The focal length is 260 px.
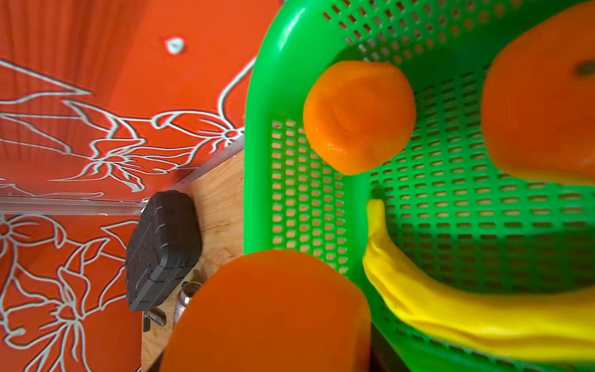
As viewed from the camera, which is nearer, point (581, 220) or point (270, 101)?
point (581, 220)

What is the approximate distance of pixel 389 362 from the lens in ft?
0.24

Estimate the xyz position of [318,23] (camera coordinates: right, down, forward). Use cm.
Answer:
(1.3, -9.9, 17.0)

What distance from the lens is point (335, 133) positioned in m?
0.17

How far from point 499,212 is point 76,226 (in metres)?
0.84

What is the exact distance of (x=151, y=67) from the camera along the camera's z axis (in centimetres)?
25.3

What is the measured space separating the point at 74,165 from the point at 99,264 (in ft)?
1.08

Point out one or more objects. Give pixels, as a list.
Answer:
- orange (261, 337)

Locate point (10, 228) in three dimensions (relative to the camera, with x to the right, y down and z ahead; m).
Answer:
(-0.658, 0.091, 0.539)

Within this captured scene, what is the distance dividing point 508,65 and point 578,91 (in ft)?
0.09

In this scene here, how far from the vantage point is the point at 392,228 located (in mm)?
204

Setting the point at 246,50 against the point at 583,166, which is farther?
the point at 246,50

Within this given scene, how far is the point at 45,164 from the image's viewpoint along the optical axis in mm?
416

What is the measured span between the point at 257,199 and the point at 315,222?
0.05 m

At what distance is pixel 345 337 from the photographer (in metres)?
0.07

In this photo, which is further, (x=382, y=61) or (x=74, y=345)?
(x=74, y=345)

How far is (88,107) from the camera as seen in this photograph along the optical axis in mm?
297

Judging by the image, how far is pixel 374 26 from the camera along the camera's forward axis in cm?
17.1
